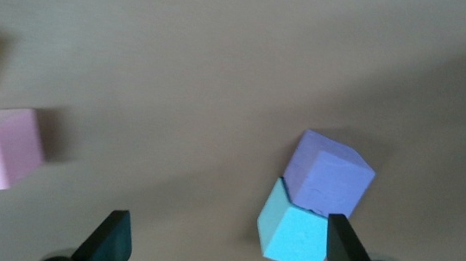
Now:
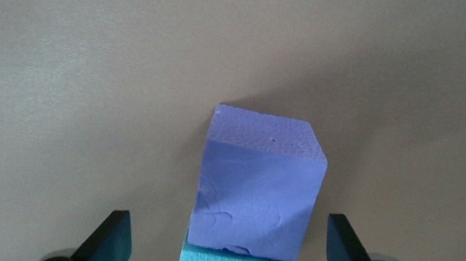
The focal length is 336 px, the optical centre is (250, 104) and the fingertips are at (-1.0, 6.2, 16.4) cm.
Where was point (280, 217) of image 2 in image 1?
[343, 198]
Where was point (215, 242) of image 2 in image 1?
[307, 205]
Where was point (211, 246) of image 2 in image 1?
[305, 207]
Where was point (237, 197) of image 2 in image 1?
[324, 182]
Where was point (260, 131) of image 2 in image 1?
[336, 150]
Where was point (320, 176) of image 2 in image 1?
[369, 180]
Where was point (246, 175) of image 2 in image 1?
[332, 172]
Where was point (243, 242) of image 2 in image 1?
[322, 208]
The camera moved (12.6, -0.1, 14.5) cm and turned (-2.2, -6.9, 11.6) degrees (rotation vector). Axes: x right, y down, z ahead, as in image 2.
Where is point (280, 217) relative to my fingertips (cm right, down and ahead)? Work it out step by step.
Match in image 1: (343, 198)
Lens distortion: small
With the camera's turn undone = (343, 198) rotated by (2.2, 6.9, -11.6) degrees = (404, 163)
Disparity in x = 404 - 280 = 124 px
Pixels from centre = 404 - 250 = 154 px
Depth = (focal length * move right - pixels from centre * move ahead) / disparity = (336 * 12.6 - 154 * 14.5) / 124 = (4233.6 - 2233) / 124 = 2000.6 / 124 = 16.1 cm
Right of the camera = (x - centre x) * depth / focal length = (280 - 250) * 16.1 / 336 = 1.4 cm
Down from the camera = (y - centre y) * depth / focal length = (217 - 104) * 16.1 / 336 = 5.4 cm
From the fingertips = (right, down, depth) - fingertips = (1.4, 5.4, 16.1) - (-1.0, 6.2, 16.4) = (2.4, -0.8, -0.3) cm
Would closing now pinch that exact spot? maybe
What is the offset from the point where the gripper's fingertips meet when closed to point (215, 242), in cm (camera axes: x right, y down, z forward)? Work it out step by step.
Match in image 1: (307, 205)
Lens distortion: small
With the camera's turn undone = (307, 205) rotated by (2.2, 6.9, -11.6) degrees = (367, 176)
Disparity in x = 367 - 215 = 152 px
Pixels from centre = 367 - 250 = 117 px
Depth = (focal length * move right - pixels from centre * move ahead) / disparity = (336 * 12.6 - 117 * 14.5) / 152 = (4233.6 - 1696.5) / 152 = 2537.1 / 152 = 16.7 cm
Right of the camera = (x - centre x) * depth / focal length = (215 - 250) * 16.7 / 336 = -1.7 cm
Down from the camera = (y - centre y) * depth / focal length = (242 - 104) * 16.7 / 336 = 6.9 cm
From the fingertips = (right, down, depth) - fingertips = (-1.7, 6.9, 16.7) - (-1.0, 6.2, 16.4) = (-0.7, 0.7, 0.3) cm
Would closing now pinch that exact spot? yes
